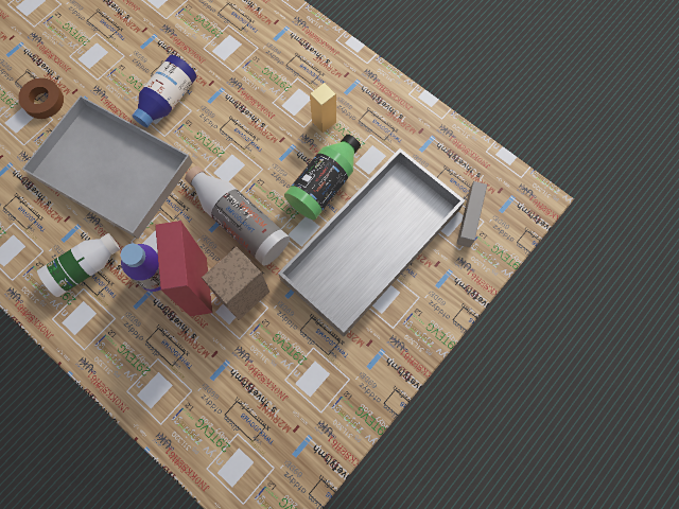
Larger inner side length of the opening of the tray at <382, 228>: 26.4 centimeters
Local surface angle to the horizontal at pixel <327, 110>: 90 deg
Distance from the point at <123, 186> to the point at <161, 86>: 16.9 centimeters
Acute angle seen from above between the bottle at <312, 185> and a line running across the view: 54 deg
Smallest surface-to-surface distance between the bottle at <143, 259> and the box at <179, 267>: 2.3 centimeters
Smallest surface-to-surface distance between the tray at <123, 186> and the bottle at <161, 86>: 1.0 centimeters
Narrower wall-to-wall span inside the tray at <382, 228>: 12.1 centimeters
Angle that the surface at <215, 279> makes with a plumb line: 90 deg
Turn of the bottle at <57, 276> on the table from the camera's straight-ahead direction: 54 deg
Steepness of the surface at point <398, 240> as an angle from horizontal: 0 deg
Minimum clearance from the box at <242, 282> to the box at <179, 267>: 0.8 centimeters
